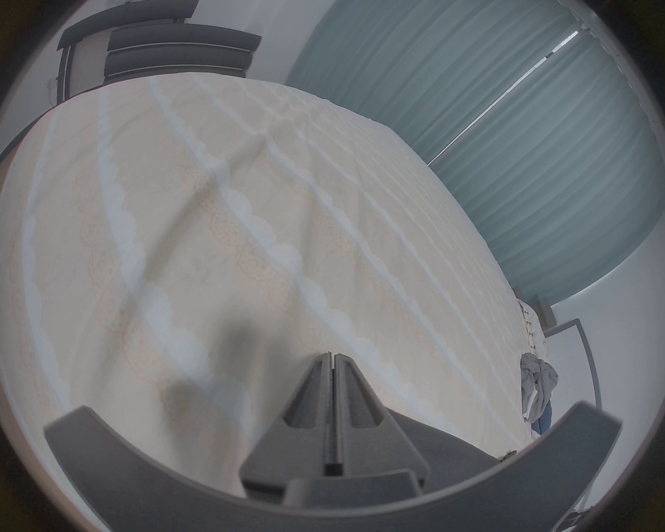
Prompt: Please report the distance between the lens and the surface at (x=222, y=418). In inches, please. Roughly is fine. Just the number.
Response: 2

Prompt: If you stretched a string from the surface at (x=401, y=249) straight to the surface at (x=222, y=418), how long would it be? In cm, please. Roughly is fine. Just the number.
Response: 22

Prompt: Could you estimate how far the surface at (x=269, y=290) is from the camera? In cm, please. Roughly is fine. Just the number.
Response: 10

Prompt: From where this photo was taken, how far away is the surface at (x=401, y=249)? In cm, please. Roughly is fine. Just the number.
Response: 21

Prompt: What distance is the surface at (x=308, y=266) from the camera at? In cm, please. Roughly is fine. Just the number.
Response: 13

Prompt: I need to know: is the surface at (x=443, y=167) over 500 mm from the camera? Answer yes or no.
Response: yes

